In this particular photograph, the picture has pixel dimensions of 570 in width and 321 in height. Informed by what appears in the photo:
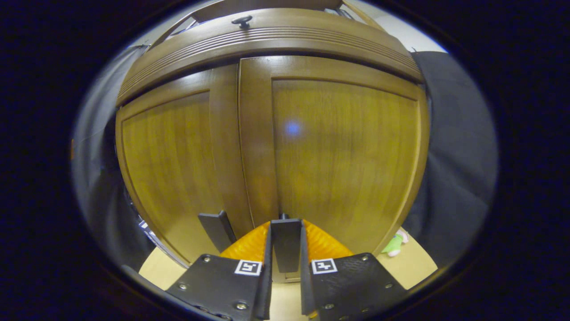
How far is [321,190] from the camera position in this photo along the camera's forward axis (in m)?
0.144

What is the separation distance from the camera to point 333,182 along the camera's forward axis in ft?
0.466

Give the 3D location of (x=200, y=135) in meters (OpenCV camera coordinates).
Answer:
(-0.085, -0.033, 0.123)

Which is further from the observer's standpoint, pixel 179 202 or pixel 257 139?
pixel 179 202

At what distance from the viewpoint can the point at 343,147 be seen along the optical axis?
130 millimetres

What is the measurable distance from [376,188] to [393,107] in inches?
4.48

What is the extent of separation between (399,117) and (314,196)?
0.148 metres

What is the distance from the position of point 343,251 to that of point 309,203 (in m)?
0.076

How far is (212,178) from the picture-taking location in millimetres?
139

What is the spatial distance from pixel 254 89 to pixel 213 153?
0.078 m

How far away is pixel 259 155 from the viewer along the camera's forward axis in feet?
0.417

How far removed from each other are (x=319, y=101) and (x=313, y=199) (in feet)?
0.366

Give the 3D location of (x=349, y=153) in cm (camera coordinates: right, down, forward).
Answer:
(6.4, -1.2, 13.2)

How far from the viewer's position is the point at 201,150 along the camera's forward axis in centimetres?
12.9

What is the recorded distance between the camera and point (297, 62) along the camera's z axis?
9.9 centimetres

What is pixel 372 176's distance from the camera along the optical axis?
0.468 feet

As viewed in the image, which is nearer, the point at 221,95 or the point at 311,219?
the point at 221,95

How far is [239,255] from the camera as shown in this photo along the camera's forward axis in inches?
3.06

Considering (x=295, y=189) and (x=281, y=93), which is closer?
(x=281, y=93)

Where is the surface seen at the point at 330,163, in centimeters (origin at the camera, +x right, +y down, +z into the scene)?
(4.4, 0.0, 13.5)

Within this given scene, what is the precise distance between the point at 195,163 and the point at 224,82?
0.099 meters
